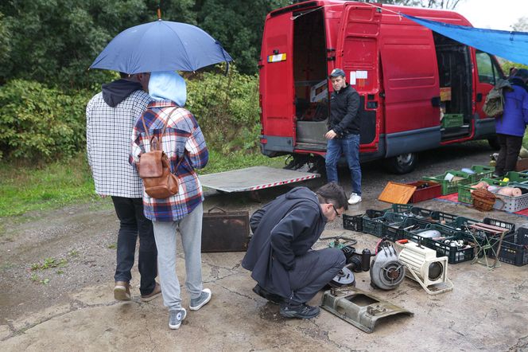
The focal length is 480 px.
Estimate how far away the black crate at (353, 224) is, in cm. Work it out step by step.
Edge pixels: (342, 222), (362, 222)
Physical span ~ 23.7 cm
Apparent span = 362 - 342 = 20 px
Distance from the camera = focal length * physical span / apparent span = 480 * 23.7 / 20 = 568.8 cm
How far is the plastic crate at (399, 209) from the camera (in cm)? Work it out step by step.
Edge pixels: (383, 209), (411, 209)
Physical span ~ 34.5 cm
Apparent span = 411 - 383 = 28 px
Distance from the camera = focal length * physical span / apparent span = 480 * 34.5 / 28 = 591.4 cm
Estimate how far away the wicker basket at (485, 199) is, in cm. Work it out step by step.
Edge pixels: (471, 197), (496, 197)
Physical span ~ 32.5 cm
Apparent span = 496 - 471 = 25 px
Distance from the camera = focal length * physical span / apparent span = 480 * 32.5 / 25 = 624.0 cm
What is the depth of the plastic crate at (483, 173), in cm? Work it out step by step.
Edge pixels: (469, 168), (494, 168)
Physical span ~ 38.7 cm
Apparent span = 494 - 469 = 25 px
Distance from the camera = focal length * physical span / apparent span = 480 * 38.7 / 25 = 743.0 cm
